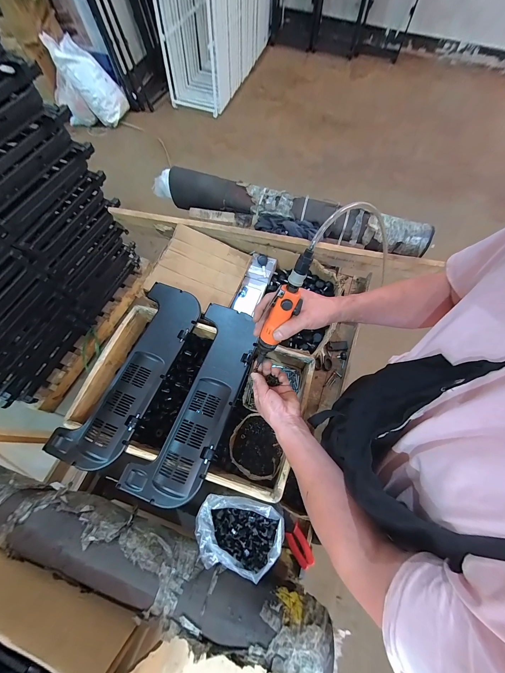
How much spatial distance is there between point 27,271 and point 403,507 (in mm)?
1450

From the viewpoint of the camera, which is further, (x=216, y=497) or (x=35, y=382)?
(x=35, y=382)

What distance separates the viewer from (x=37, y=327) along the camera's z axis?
1406 millimetres

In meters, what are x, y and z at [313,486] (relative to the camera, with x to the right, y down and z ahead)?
(0.101, 0.249, 0.384)

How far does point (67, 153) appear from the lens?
115.7 cm

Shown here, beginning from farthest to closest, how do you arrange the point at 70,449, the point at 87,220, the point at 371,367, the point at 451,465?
the point at 87,220
the point at 371,367
the point at 70,449
the point at 451,465

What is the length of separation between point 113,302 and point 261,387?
57.54 inches

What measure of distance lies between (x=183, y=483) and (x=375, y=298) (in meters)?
0.523

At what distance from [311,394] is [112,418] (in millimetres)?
572

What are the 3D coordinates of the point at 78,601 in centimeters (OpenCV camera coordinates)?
(-31.2, 47.9, 42.3)

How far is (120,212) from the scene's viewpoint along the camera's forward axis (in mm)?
857

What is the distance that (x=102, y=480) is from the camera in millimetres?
712

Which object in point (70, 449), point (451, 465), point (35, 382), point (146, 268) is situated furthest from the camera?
point (146, 268)

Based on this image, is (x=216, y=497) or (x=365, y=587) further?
(x=216, y=497)

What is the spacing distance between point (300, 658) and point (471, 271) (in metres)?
0.680

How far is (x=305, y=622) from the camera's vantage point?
412mm

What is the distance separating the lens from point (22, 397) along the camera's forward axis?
1.287 meters

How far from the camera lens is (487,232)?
183.4 cm

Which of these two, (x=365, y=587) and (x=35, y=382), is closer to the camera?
(x=365, y=587)

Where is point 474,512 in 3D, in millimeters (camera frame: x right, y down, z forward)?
(183, 145, 187)

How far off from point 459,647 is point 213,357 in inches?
21.84

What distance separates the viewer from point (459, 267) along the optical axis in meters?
0.361

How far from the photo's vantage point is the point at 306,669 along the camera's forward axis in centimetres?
37.7
